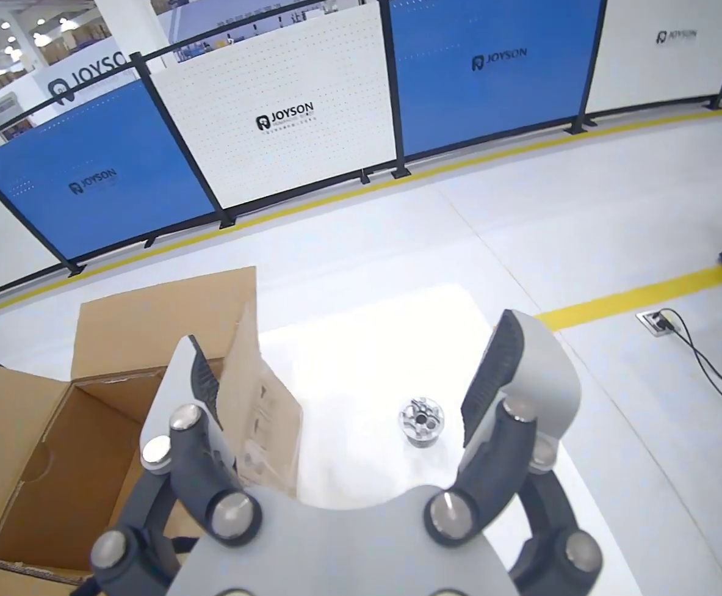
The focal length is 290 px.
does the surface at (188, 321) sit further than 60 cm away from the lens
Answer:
No.
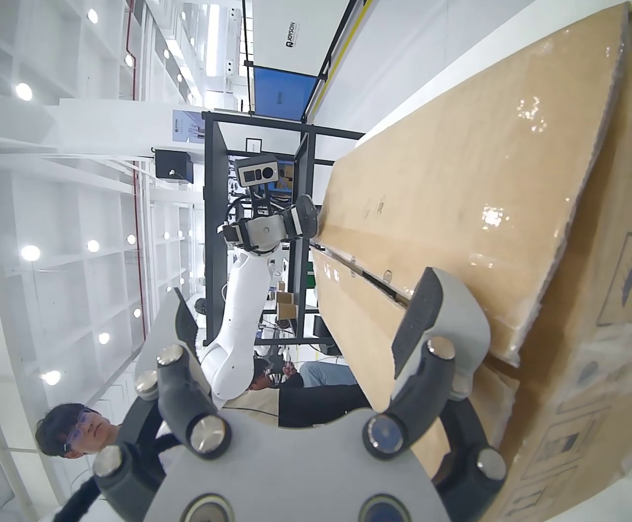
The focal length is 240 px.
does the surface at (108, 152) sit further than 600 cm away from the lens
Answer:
No.
